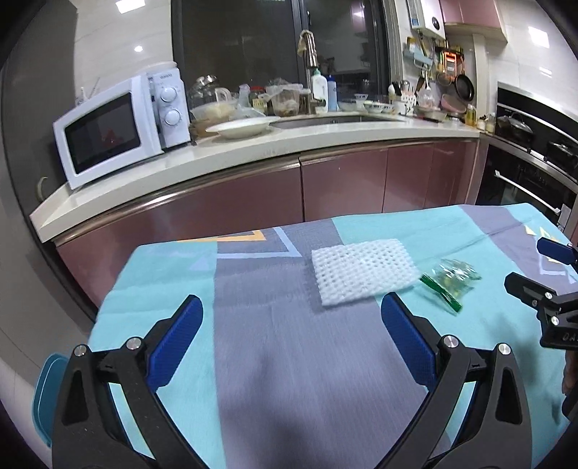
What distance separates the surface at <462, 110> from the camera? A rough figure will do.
It's roughly 1.28 meters from the lens.
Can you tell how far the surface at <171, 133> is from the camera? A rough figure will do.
0.55 meters.
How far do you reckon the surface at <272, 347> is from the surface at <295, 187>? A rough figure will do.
Close to 0.46 meters.
